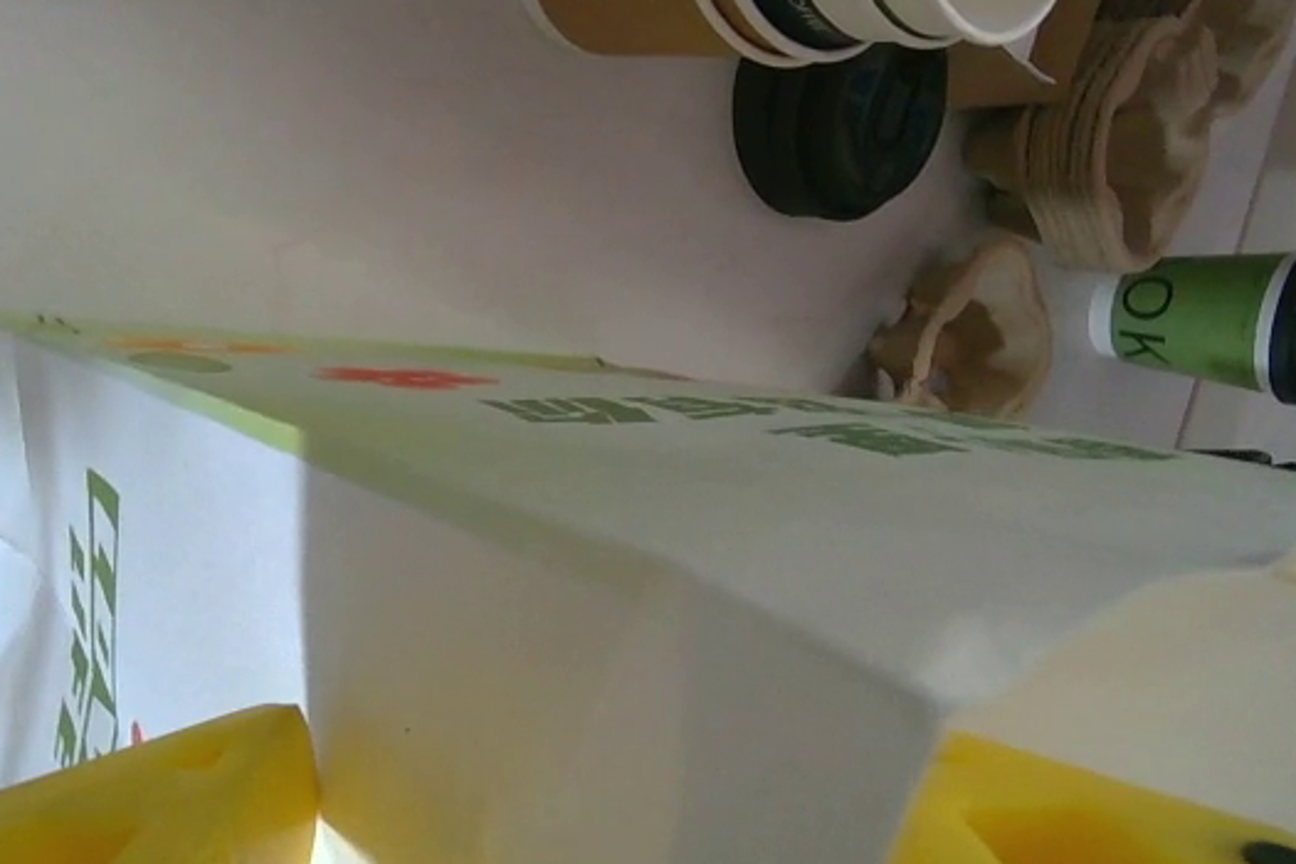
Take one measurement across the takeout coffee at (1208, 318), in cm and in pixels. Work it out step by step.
Actual size ≈ 7.3 cm
Edges: (1208, 255), (1208, 381)
Size in pixels = 381 - 255 = 126 px
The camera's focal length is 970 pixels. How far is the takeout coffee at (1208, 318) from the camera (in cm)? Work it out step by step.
Depth = focal length · actual size / size in pixels = 970 · 7.3 / 126 = 56.2 cm
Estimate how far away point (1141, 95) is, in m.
0.477
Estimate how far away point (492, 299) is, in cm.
33.9
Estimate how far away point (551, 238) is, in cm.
35.0
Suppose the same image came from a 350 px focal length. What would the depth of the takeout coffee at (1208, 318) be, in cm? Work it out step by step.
Depth = focal length · actual size / size in pixels = 350 · 7.3 / 126 = 20.3 cm
